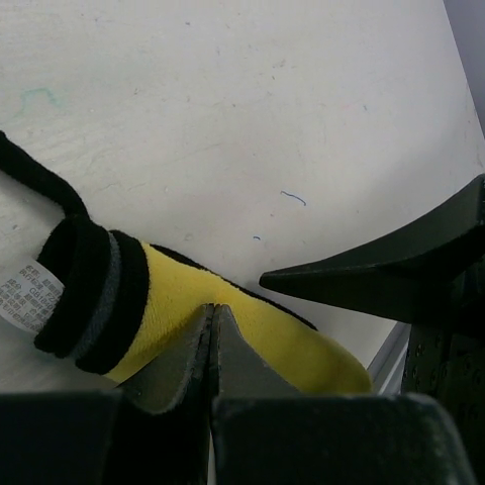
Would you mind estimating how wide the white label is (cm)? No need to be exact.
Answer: ~2 cm
